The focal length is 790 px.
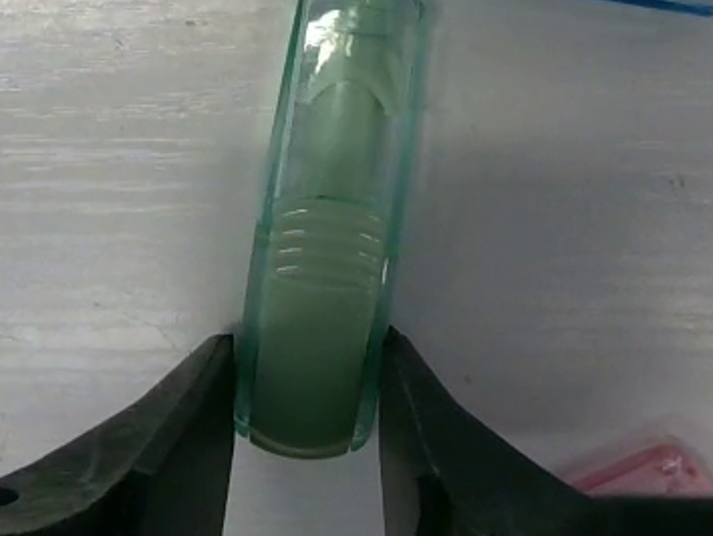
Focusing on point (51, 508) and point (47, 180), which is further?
point (47, 180)

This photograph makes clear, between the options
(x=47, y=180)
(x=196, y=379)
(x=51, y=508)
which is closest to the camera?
(x=51, y=508)

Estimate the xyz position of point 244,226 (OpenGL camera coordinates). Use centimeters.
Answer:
(-2.0, 0.7, -14.0)

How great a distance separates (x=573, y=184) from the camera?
0.138m

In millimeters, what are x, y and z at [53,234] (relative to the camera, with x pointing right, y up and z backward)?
(-54, 6, -140)

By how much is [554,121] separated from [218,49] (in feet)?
0.190

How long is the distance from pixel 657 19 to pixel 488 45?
28mm

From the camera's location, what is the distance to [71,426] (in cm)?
15.3

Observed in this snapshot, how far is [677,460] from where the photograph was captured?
0.494 ft

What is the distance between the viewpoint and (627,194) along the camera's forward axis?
13.9 cm

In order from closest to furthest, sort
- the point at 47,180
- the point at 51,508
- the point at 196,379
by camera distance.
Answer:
the point at 51,508 < the point at 196,379 < the point at 47,180

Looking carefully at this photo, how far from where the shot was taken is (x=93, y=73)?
131mm

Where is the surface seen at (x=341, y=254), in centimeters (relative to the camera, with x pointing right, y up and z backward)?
(-0.3, 0.2, -13.2)

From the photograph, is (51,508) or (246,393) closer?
(51,508)

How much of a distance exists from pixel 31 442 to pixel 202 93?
7.7cm

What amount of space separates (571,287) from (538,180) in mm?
21

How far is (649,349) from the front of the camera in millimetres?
148

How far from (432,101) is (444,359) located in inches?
1.88

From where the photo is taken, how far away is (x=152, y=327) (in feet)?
0.479

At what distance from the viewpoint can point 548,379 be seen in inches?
5.91

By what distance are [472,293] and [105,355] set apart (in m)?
0.069

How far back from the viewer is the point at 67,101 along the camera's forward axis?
0.434 ft

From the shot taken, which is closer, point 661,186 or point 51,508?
point 51,508
